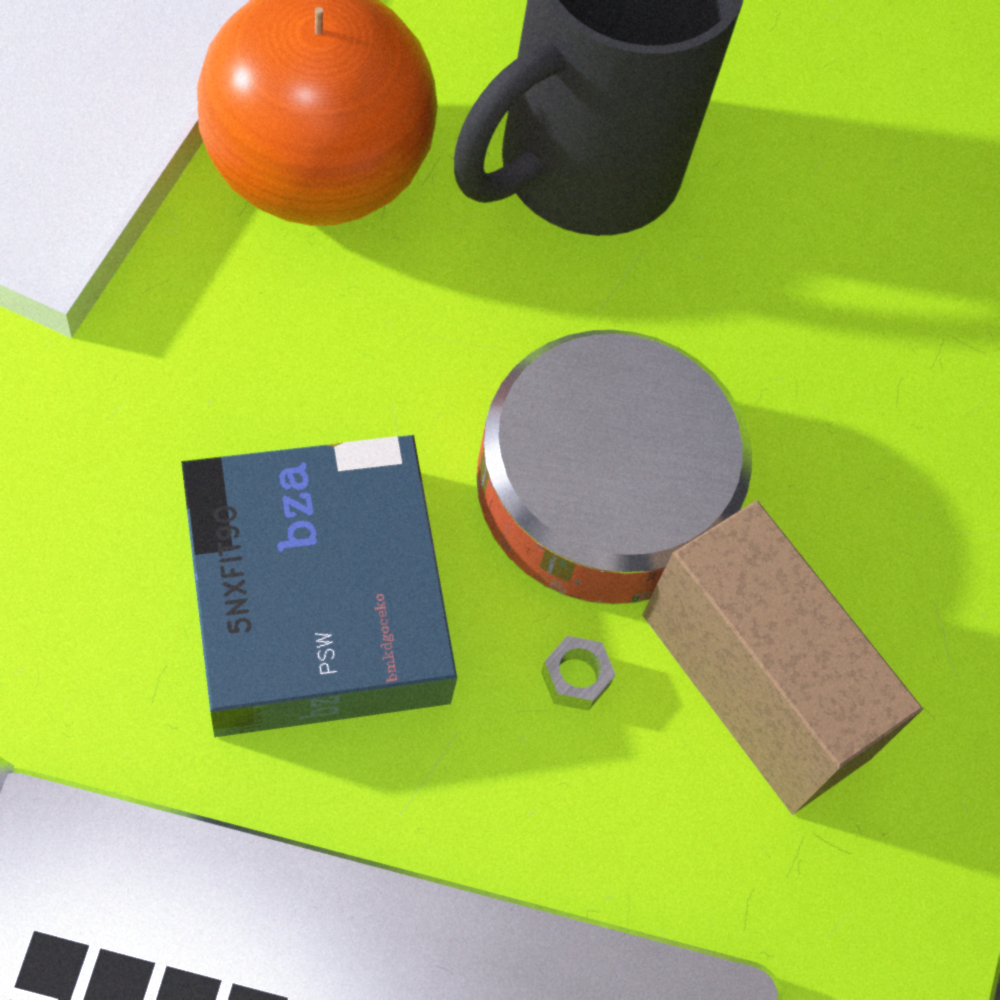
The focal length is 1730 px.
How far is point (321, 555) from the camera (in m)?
0.521
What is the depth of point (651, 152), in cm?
57.1
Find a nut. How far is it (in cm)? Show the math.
Pixel: (587, 655)
Opposite edges: (543, 666), (612, 680)
Span in pixels = √((612 - 543)² + (680 - 666)²) = 70 px
True span ≈ 2.2 cm
Depth = focal length · true span / span in pixels = 1730 · 2.2 / 70 = 54.4 cm
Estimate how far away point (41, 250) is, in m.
0.582
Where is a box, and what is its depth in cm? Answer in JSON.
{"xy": [777, 656], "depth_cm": 49.4}
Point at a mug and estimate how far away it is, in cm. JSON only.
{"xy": [598, 110], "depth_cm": 55.0}
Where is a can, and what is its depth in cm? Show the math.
Pixel: (609, 462)
Opposite edges: (507, 556), (702, 364)
Span in pixels = √((702 - 507)² + (556 - 364)²) = 274 px
True span ≈ 8.8 cm
Depth = focal length · true span / span in pixels = 1730 · 8.8 / 274 = 55.6 cm
